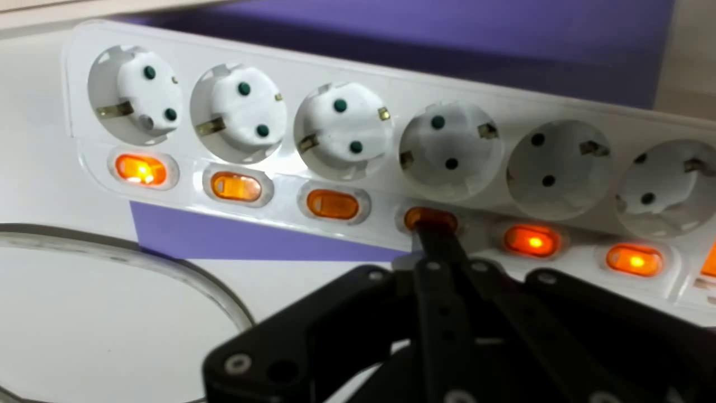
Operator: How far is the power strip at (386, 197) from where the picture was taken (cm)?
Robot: about 17.0 centimetres
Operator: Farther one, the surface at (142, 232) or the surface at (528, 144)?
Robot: the surface at (142, 232)
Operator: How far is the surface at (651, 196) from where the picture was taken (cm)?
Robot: about 17.3 centimetres
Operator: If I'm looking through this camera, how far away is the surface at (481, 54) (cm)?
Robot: about 18.0 centimetres
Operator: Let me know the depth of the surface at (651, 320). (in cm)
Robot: about 10.2 centimetres
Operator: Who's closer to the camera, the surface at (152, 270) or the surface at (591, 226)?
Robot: the surface at (591, 226)
